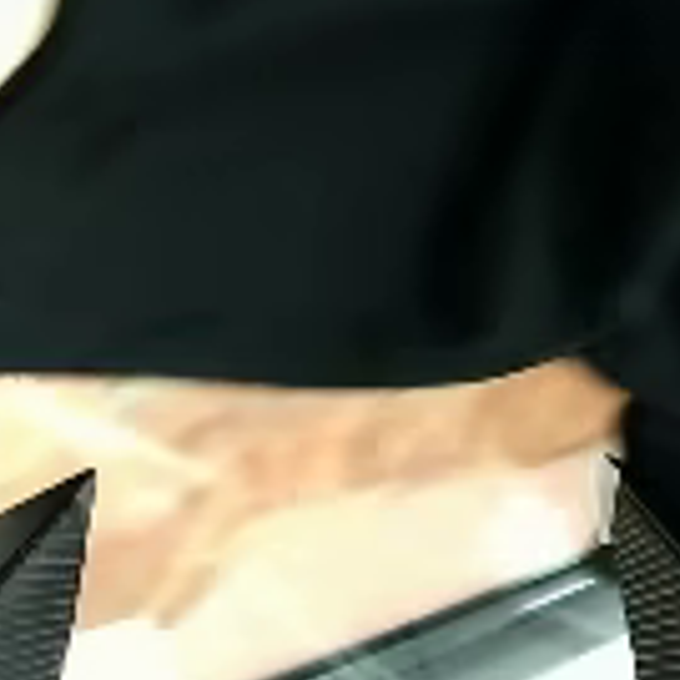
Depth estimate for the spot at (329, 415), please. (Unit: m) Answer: 0.344 metres
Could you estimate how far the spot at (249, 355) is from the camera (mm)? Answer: 317 millimetres
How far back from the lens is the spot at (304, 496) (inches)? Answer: 13.7 inches
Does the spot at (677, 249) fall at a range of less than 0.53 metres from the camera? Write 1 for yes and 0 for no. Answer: 1
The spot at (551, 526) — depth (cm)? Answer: 43.0 centimetres
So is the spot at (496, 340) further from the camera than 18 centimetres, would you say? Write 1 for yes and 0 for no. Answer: 1
